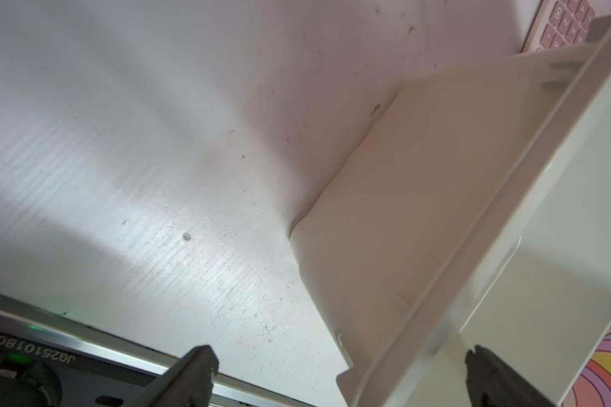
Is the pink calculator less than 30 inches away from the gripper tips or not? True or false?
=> True
